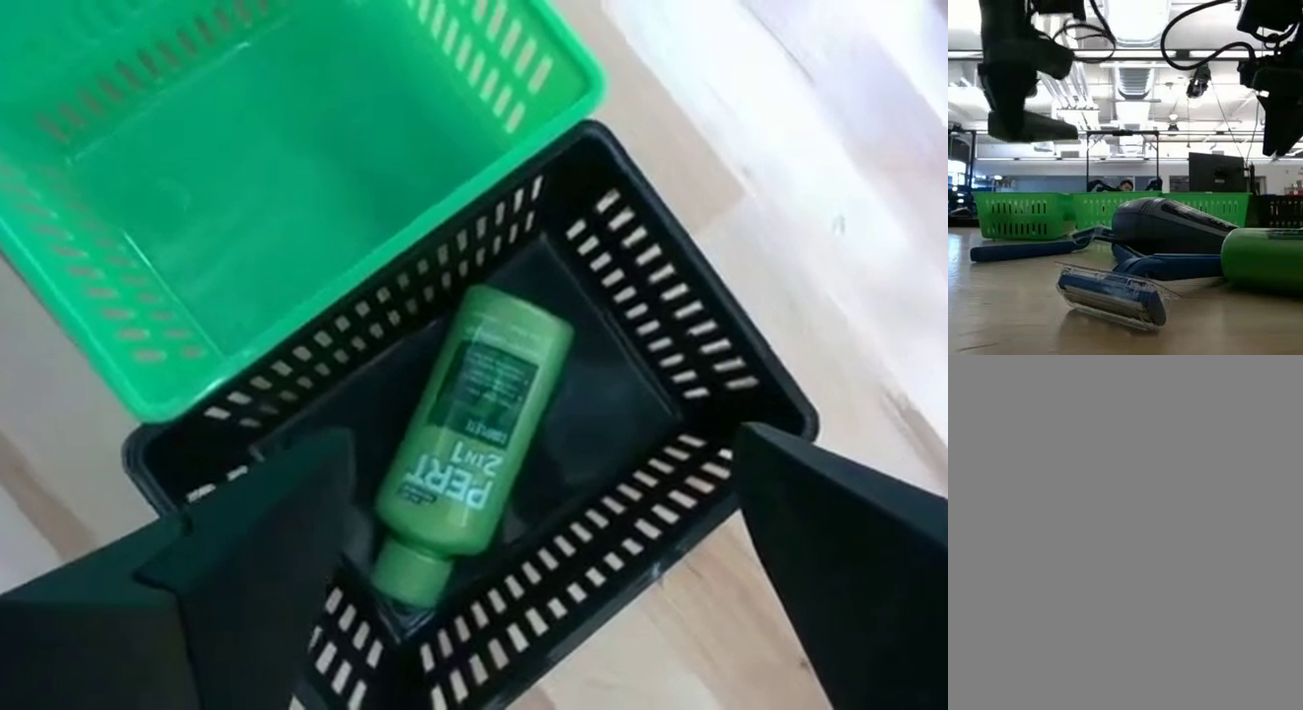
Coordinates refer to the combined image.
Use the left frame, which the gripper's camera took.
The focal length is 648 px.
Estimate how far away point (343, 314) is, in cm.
17.5
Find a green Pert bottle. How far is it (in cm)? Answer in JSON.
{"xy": [471, 423], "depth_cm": 19.6}
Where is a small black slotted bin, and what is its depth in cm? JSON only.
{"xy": [659, 295], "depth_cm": 20.3}
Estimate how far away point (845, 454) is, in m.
0.242
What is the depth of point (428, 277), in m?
0.196
